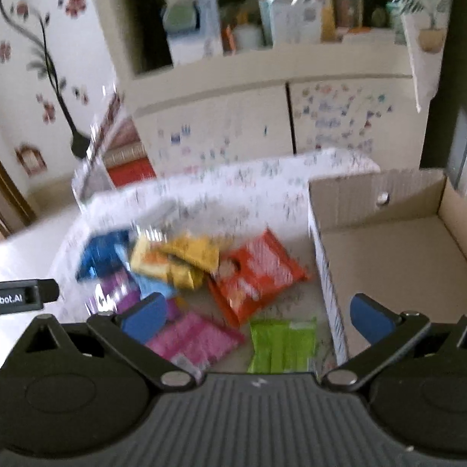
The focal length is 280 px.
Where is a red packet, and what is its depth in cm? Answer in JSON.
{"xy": [254, 272], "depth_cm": 29.7}
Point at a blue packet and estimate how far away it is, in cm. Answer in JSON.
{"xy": [101, 260], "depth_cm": 34.2}
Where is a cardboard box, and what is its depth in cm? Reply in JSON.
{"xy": [417, 250], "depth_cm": 30.5}
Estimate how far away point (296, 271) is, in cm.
29.0
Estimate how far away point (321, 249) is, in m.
0.258
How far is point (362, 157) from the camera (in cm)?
45.7
